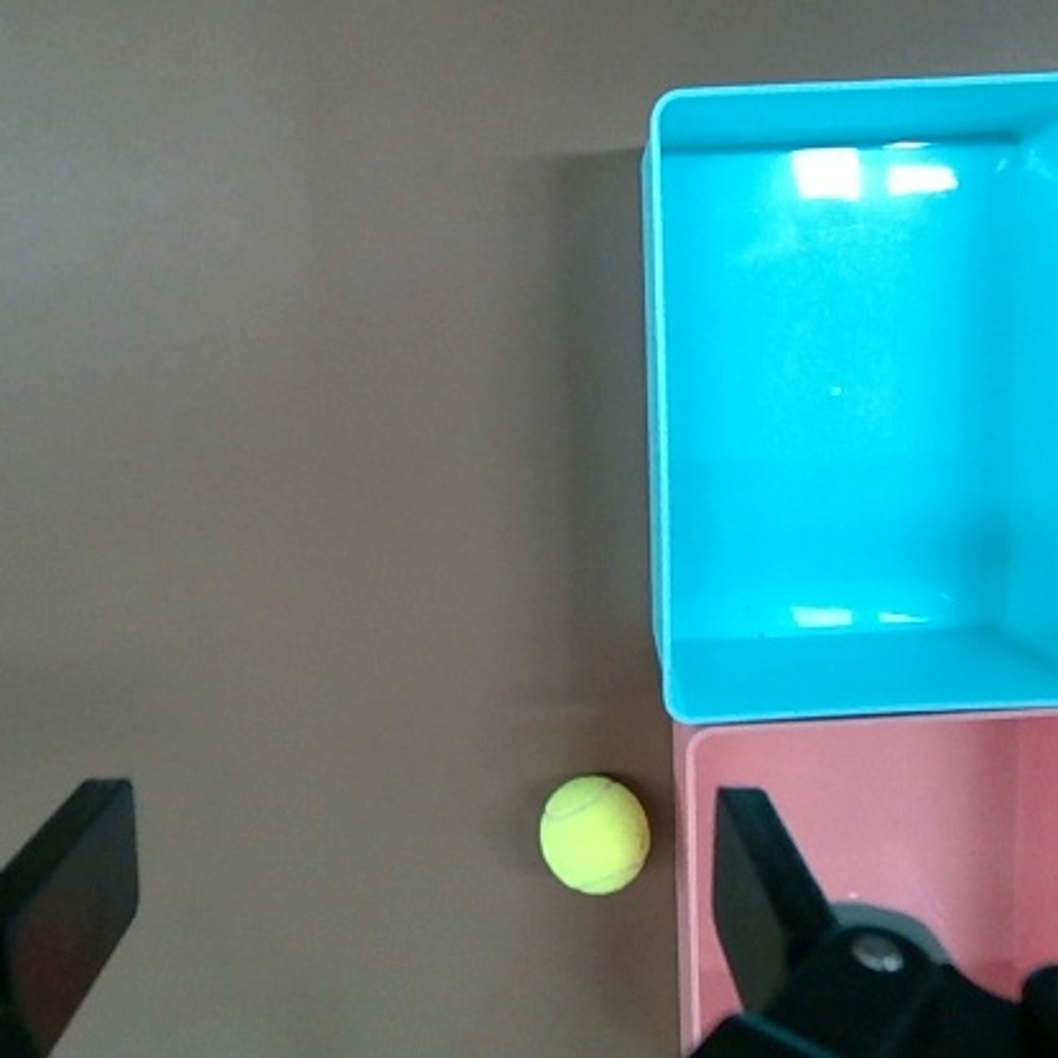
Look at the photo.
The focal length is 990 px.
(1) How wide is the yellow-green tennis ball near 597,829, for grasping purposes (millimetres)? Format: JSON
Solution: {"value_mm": 66}
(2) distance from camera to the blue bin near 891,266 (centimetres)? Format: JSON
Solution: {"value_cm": 57.9}
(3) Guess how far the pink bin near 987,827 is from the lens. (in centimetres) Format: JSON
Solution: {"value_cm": 61.4}
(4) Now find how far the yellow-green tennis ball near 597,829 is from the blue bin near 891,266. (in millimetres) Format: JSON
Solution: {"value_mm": 373}
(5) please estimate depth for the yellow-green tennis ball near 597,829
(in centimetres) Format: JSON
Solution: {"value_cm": 57.6}
